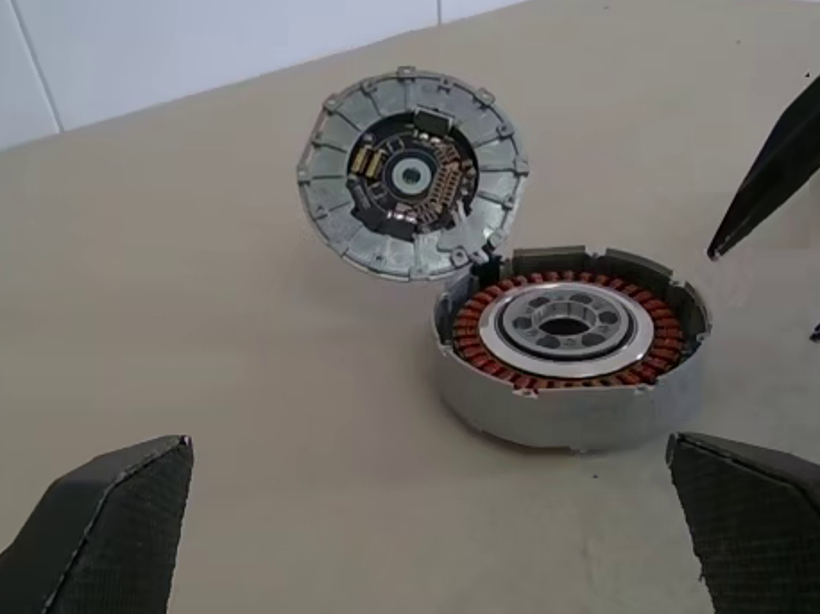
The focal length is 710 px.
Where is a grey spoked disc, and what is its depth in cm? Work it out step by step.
Pixel: (412, 172)
Opposite edges: (311, 137), (513, 213)
Span in the image = sqrt((513 - 311)**2 + (213 - 137)**2) = 216 px
Actual span ~ 8.5 cm
Distance = focal length * actual span / span in the image = 710 * 8.5 / 216 = 27.9 cm
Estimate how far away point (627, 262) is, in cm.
26.5
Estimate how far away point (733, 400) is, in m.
0.239
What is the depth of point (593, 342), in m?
0.245
